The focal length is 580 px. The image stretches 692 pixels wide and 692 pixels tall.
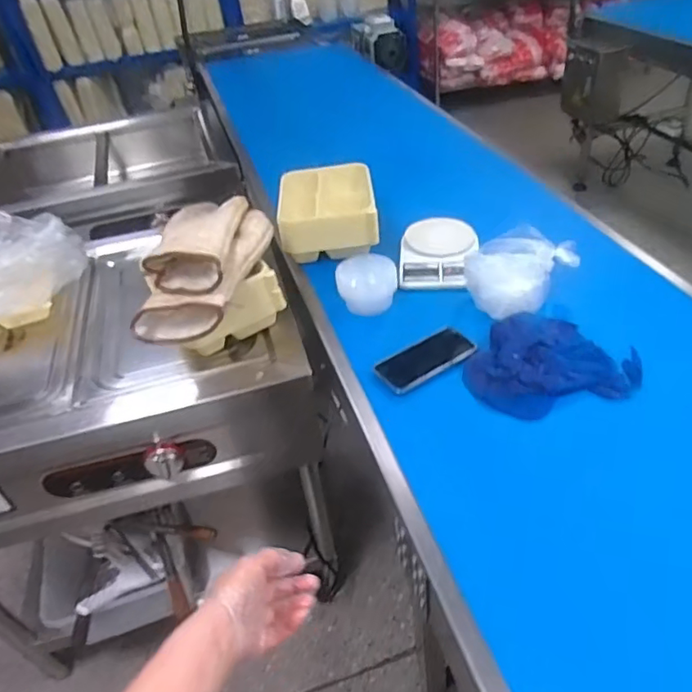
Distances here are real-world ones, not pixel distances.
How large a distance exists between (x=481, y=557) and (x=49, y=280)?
981mm

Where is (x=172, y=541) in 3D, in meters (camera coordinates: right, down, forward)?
(-0.376, 0.426, 1.263)

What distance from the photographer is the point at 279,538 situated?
180.3 cm

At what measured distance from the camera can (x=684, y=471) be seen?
2.260ft

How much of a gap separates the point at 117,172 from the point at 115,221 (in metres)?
0.668

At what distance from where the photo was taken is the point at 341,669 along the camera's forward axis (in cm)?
129.7

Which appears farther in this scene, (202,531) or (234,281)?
(202,531)

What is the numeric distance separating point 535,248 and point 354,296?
0.311 m

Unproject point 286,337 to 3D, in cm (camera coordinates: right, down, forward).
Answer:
(-10.4, -1.3, 104.8)

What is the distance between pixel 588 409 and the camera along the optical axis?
0.785 metres

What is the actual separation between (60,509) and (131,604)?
294 millimetres

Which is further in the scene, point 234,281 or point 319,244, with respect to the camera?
point 319,244

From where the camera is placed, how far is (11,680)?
134.8 cm

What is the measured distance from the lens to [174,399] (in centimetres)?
100.1

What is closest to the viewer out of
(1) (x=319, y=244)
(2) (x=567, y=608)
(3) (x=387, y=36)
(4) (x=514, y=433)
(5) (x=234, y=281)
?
(2) (x=567, y=608)

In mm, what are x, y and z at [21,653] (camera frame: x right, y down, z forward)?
(-753, 718, 1354)

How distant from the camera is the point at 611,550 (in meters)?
0.688

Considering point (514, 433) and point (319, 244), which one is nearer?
point (514, 433)

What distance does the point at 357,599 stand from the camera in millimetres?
1394

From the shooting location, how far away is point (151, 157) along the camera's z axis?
7.566 ft

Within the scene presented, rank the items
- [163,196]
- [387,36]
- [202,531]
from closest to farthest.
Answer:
[202,531] < [163,196] < [387,36]

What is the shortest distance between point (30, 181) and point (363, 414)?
1865 millimetres

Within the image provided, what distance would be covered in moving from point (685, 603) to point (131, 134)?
2250 mm
